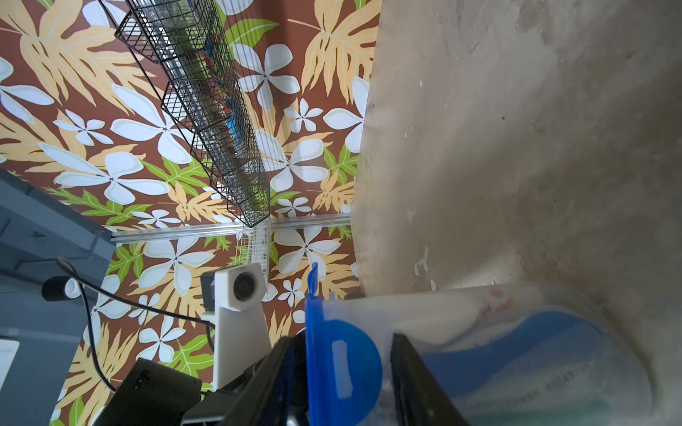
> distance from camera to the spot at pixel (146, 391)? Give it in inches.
The depth is 7.4 inches.
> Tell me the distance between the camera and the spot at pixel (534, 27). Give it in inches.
That's 5.7 inches.
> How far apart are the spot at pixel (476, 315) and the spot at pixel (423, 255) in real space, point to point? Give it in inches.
Around 8.3 inches, point to point.
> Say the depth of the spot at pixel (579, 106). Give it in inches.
It's 4.9 inches away.
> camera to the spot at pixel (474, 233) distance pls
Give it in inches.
8.5 inches from the camera.
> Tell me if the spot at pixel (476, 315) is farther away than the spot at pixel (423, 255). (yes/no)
No
